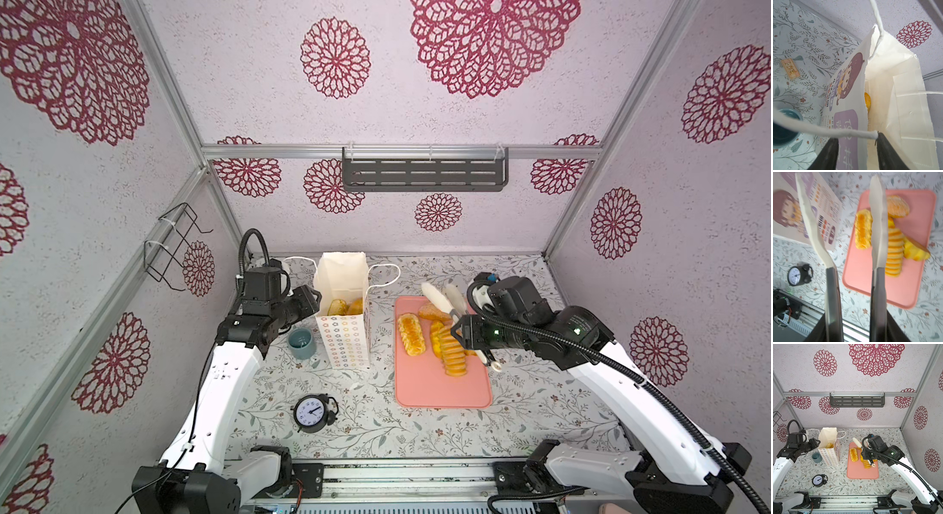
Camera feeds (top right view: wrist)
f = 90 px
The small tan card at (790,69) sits 290 millimetres from the camera.
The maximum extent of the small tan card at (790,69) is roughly 63 millimetres.
